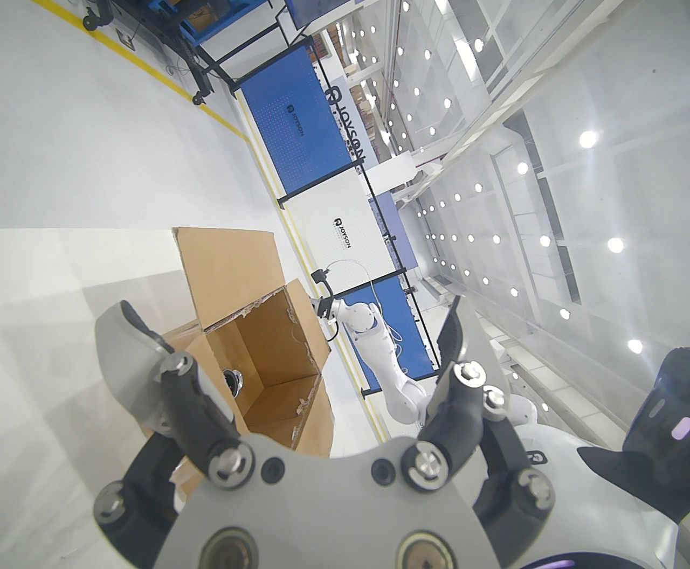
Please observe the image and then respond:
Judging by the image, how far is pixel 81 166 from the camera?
1033 mm

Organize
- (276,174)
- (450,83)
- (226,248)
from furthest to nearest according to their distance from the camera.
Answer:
(450,83)
(276,174)
(226,248)

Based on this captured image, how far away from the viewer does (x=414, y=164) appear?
18.105ft

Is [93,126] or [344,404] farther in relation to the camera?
[344,404]

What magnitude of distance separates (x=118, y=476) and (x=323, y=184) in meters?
3.179

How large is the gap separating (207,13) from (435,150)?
484.3 cm

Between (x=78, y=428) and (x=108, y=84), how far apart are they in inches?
74.74

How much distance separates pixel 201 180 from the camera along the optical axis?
1881mm

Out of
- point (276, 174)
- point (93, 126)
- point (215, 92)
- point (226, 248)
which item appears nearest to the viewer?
point (226, 248)

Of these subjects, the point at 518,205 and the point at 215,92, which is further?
the point at 518,205

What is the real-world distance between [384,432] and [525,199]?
5.009m

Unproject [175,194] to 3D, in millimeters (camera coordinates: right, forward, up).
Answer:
(-952, 1560, 582)

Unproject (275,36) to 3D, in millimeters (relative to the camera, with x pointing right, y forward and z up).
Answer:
(-567, 2534, 2633)

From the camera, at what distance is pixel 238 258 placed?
393mm

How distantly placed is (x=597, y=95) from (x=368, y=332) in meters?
5.039

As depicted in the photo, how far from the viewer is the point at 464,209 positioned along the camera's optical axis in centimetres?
655.4

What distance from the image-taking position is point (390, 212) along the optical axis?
5.397m

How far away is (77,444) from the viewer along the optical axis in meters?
0.262

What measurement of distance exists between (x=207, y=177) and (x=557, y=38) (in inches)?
188.77

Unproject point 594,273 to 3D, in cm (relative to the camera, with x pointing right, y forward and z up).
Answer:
(443.5, 405.9, 25.4)

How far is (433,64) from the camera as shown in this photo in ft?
16.405

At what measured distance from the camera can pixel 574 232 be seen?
4148mm
